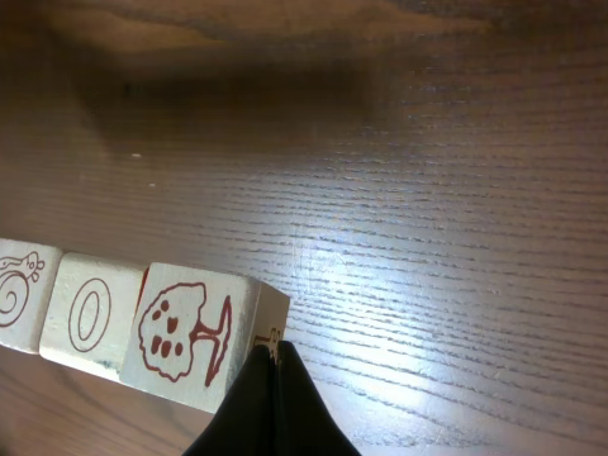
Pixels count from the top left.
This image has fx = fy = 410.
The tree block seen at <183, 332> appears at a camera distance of 9 cm.
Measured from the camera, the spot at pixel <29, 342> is 10 cm away.
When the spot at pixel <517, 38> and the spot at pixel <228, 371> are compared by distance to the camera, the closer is the spot at pixel <228, 371>.
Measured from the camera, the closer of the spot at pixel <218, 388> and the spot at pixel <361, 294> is the spot at pixel <218, 388>.
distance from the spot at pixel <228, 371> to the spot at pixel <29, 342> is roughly 6 cm
